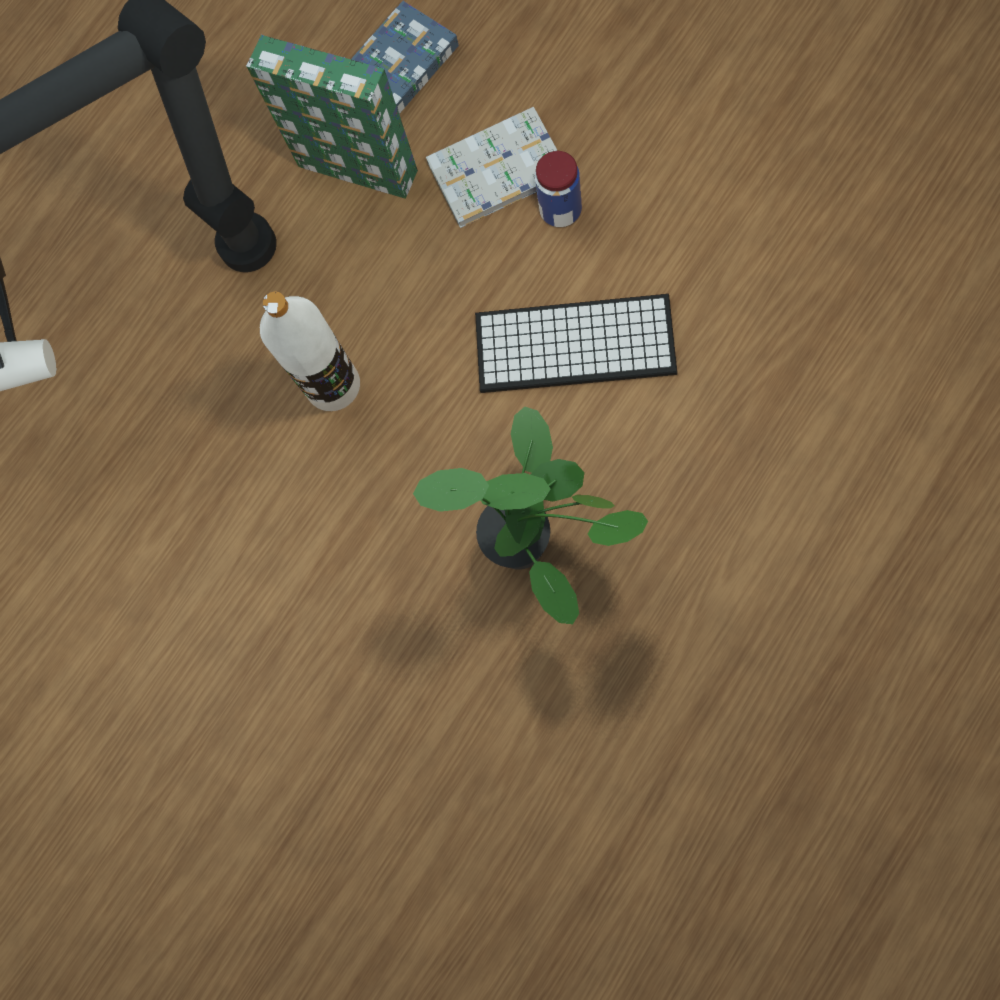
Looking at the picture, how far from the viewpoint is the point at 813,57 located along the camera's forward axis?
6.059ft

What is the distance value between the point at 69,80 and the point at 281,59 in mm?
325

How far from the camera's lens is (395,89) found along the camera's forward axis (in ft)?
6.17

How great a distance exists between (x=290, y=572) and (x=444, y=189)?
2.161 ft

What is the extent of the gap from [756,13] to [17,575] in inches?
58.56

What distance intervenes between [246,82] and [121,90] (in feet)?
0.73

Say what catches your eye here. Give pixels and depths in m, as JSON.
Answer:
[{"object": "bottle", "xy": [309, 351], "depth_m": 1.564}, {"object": "book", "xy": [491, 166], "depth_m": 1.838}]

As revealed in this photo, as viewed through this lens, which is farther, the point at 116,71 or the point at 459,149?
the point at 459,149

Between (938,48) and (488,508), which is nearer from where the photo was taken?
(488,508)

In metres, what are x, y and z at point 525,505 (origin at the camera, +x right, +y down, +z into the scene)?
(0.032, 0.007, 1.446)

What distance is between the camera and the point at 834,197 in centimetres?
178.2

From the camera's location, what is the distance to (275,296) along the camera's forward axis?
1.50 metres

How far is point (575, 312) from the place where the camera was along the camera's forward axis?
1762 mm

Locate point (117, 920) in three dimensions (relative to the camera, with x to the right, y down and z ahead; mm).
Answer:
(-543, 596, 1622)

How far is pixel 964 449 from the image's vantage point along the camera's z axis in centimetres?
166.3

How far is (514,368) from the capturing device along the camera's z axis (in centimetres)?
174.9

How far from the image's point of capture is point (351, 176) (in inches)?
73.01

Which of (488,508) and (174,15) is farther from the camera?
(488,508)
